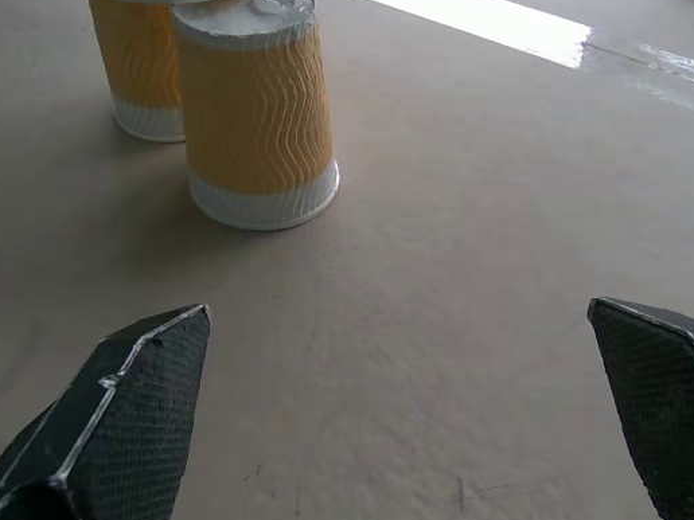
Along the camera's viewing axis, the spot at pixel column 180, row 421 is 3 inches out.
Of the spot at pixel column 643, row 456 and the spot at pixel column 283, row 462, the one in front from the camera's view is the spot at pixel column 643, row 456.
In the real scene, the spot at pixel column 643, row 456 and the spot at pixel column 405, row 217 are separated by 7 inches, point to point.
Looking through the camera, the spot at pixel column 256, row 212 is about 9 inches away.
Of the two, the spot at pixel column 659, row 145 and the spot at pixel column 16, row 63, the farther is the spot at pixel column 16, row 63.
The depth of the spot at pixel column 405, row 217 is 10 inches.
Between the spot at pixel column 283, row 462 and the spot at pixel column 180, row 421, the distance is 4 inches.
